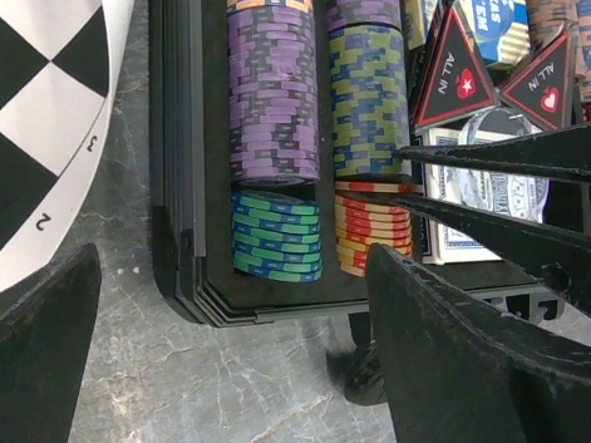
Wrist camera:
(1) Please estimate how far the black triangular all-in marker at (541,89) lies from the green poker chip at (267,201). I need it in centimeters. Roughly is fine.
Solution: 19
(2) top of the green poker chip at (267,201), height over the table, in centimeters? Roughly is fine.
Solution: 7
